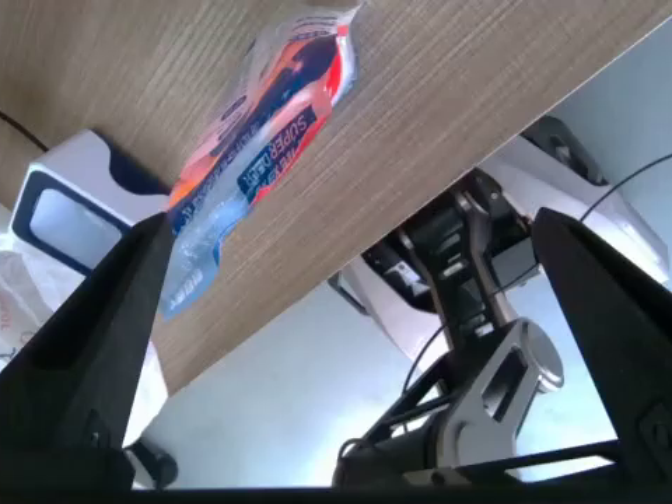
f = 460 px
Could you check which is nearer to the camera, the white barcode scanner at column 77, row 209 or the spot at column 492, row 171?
the white barcode scanner at column 77, row 209
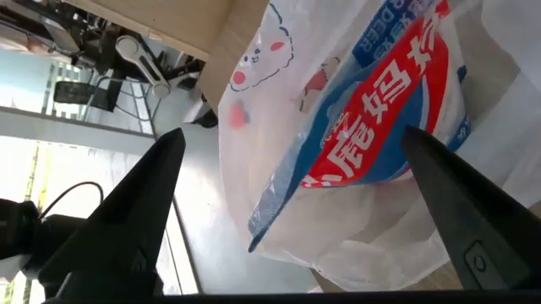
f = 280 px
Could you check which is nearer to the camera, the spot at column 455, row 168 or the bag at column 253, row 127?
the spot at column 455, row 168
